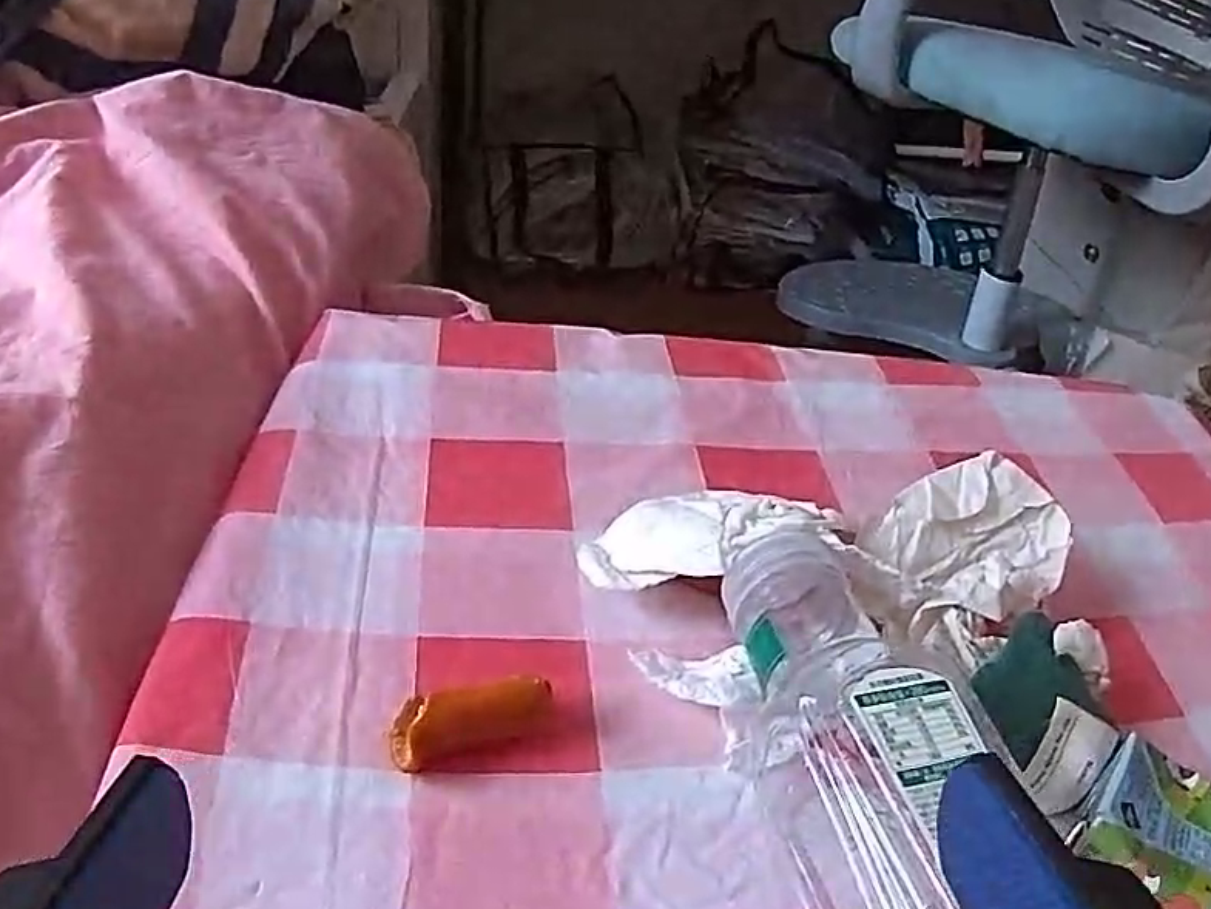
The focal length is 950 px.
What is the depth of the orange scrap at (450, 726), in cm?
28.9
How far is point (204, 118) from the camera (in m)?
0.55
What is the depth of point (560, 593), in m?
0.34
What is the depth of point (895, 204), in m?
1.47
